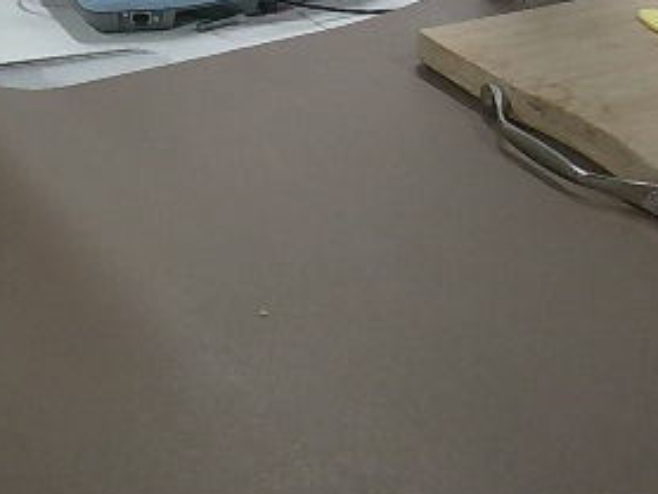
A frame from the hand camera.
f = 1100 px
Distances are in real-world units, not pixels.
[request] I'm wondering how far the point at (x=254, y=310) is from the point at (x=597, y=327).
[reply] 11.4 cm
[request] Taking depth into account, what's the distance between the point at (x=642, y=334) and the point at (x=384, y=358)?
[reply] 8.7 cm
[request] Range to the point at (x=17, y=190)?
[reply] 43.9 cm
